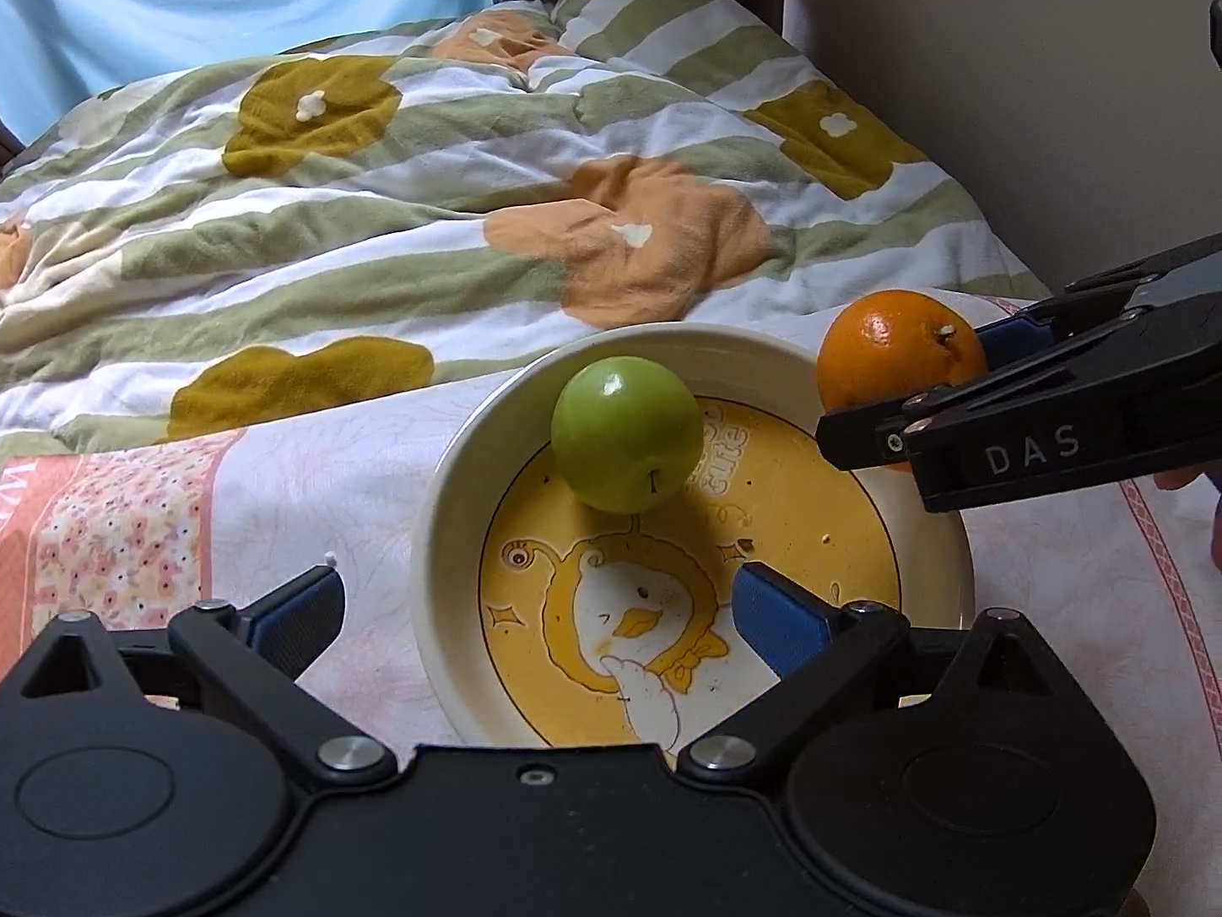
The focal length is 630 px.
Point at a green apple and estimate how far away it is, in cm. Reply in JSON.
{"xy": [624, 420], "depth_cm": 20.5}
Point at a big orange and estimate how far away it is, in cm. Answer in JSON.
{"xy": [895, 344], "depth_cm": 16.4}
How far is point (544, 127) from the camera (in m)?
0.66
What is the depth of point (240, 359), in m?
0.54
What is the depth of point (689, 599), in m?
0.22
